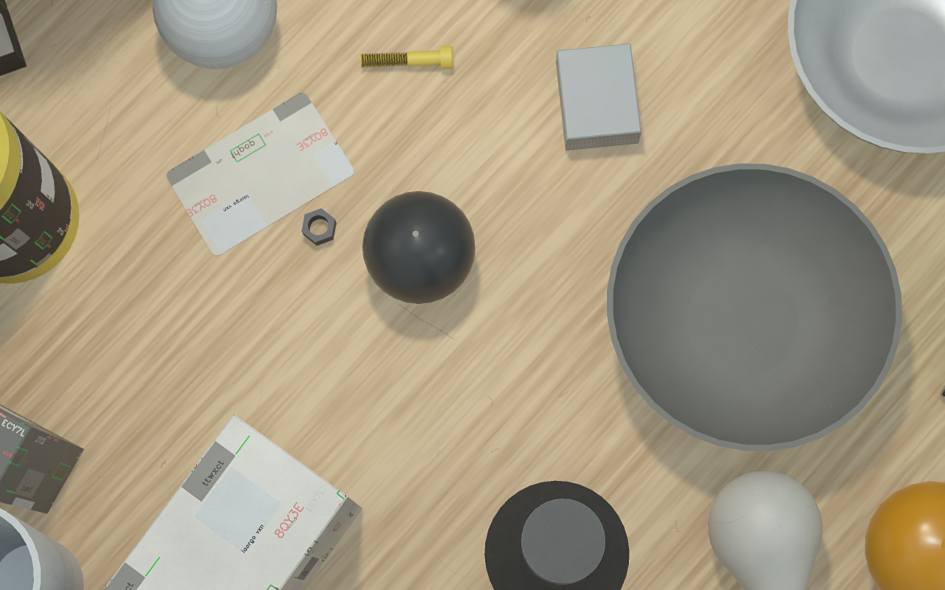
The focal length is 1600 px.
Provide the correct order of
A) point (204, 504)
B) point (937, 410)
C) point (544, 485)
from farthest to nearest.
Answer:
point (937, 410), point (204, 504), point (544, 485)

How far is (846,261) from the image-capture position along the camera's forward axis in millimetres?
801

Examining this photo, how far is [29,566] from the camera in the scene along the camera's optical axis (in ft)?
2.618

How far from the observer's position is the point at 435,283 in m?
0.781

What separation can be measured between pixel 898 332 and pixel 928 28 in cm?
18.0

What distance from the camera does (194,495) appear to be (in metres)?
0.734

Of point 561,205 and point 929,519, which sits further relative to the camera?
point 561,205

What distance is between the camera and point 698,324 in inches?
32.05

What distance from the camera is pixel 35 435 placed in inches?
28.95

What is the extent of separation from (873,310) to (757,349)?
2.40 inches

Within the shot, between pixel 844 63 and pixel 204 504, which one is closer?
pixel 204 504

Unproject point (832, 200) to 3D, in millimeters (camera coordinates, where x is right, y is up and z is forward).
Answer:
(178, 46, 788)

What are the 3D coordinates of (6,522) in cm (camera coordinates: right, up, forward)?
(-21.4, -10.5, 73.2)

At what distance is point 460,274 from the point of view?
0.788m

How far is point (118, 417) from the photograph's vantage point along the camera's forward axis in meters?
0.816

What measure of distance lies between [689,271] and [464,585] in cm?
19.7

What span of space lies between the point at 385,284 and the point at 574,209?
0.113 m
